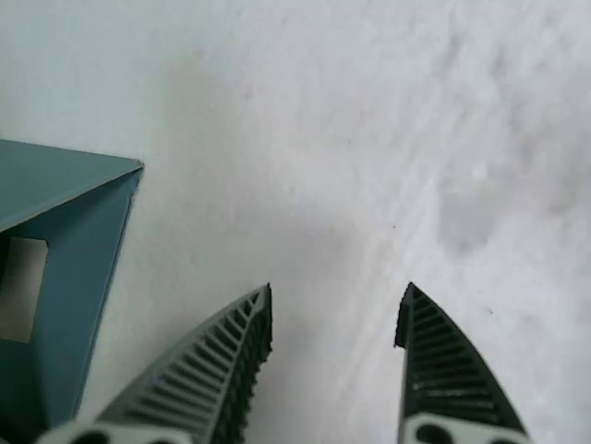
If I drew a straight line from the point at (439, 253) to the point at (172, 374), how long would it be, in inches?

3.9

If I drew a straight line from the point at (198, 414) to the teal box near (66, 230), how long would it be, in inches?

4.8

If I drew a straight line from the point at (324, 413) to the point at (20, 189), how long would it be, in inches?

5.0

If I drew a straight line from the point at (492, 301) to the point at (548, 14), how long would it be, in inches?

4.1

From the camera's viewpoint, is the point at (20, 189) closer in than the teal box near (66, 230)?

Yes.

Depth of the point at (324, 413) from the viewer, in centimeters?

14.9

